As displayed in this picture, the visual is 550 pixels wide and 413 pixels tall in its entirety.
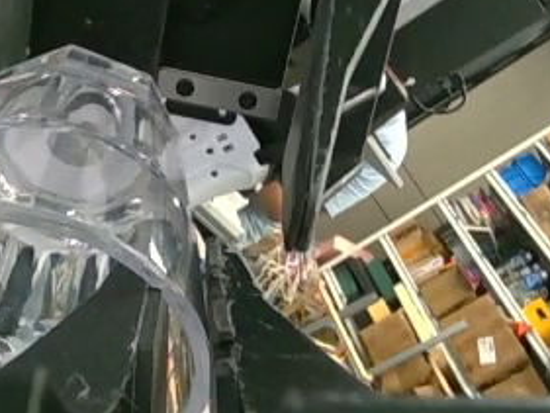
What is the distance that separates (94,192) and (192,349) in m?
0.030

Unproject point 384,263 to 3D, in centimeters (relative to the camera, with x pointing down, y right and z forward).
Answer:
(31.5, 61.0, 443.6)

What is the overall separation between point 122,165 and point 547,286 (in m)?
4.245

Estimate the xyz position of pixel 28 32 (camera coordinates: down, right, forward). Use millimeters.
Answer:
(-49, -69, 207)

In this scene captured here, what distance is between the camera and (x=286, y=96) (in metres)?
0.239

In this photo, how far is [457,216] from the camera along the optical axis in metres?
4.444

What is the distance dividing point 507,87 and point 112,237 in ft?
16.279

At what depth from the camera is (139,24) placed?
0.216m

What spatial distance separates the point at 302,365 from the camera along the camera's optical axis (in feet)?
0.280

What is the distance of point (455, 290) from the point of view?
4224mm

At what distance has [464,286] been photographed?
4.232 meters

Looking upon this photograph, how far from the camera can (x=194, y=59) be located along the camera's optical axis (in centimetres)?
23.4

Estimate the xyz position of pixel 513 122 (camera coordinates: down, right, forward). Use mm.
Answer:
(-509, 1415, 4683)

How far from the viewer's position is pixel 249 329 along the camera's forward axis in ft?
0.319

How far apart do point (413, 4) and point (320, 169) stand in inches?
31.84

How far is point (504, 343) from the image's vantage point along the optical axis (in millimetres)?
3902
